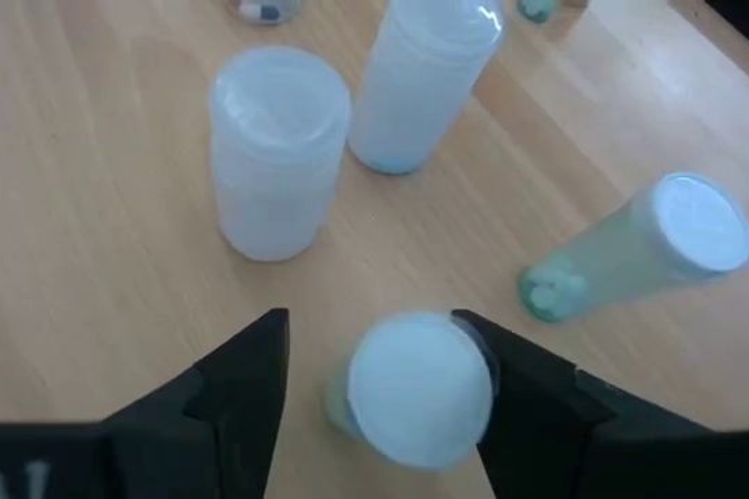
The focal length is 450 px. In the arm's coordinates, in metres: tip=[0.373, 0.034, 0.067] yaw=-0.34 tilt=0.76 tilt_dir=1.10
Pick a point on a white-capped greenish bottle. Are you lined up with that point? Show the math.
White-capped greenish bottle: at (411, 388)
Where the gripper would land if lowered straight down: (351, 351)
Error right in the image ≈ 0.000 m
Error up in the image ≈ -0.017 m
Image right, in the arm's axes = (cos(yaw), sin(yaw)) = (cos(-0.34), sin(-0.34)) = (0.943, -0.333)
Image up, in the arm's axes = (-sin(yaw), cos(yaw)) = (0.333, 0.943)
Move = error right × image right + error up × image up = 0.000 × (0.943, -0.333) + (-0.017) × (0.333, 0.943) = (-0.006, -0.016) m
Target = tip + move = (0.373, 0.034) + (-0.006, -0.016) = (0.367, 0.018) m
Length of the move = √((-0.006)² + (-0.016)²) = 0.017 m
Lined up (within 0.02 m)? 0.017 < 0.02, so yes
